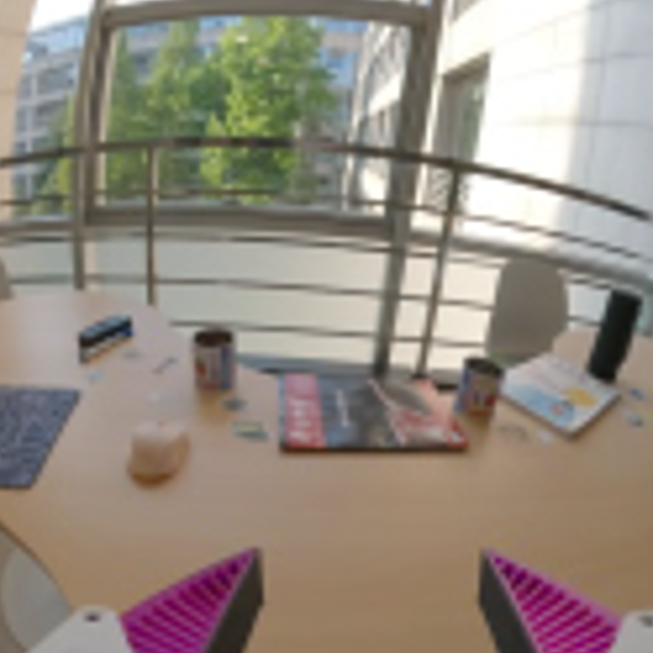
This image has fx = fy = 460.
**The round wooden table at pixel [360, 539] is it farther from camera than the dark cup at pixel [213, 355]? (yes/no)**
No

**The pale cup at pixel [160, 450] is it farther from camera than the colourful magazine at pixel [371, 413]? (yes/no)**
No

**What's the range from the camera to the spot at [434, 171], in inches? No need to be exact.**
75 in

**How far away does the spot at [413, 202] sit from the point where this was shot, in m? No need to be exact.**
1.96 m

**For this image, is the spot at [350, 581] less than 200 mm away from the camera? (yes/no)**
No

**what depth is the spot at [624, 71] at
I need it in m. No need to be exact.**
2.05 m

